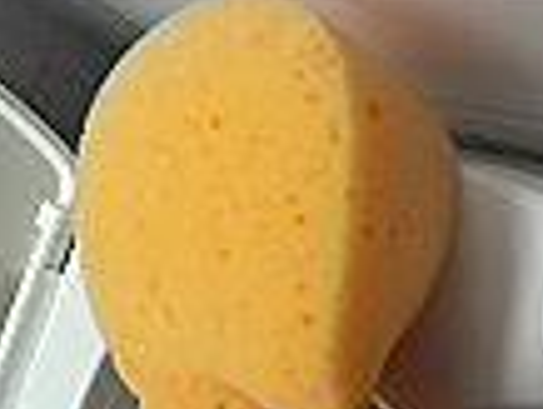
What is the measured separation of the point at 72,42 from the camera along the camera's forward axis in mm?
507

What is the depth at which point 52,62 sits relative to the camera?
501 millimetres

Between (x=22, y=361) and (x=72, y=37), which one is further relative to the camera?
(x=72, y=37)

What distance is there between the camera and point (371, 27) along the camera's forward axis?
0.489ft

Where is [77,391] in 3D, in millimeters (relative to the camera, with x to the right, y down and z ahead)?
(-116, 112, 249)

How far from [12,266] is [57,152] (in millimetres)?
86

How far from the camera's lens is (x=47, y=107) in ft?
1.682

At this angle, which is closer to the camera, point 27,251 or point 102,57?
point 27,251

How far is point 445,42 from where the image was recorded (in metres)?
0.136

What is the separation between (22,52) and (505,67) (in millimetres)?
511

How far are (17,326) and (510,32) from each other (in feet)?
0.992

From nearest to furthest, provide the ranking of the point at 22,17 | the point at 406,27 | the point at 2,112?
the point at 406,27
the point at 2,112
the point at 22,17

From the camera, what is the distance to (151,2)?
244 mm

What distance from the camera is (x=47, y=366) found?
0.264 m

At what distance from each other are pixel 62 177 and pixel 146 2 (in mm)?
127

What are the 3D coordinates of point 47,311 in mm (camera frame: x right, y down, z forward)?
(-148, 71, 275)

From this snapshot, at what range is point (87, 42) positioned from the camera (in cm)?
51.7
